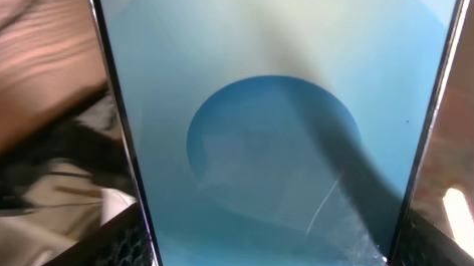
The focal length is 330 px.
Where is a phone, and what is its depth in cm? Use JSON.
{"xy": [279, 35], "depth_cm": 6.7}
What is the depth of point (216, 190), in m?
0.08
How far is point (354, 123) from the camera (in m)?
0.07
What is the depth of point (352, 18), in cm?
6.5
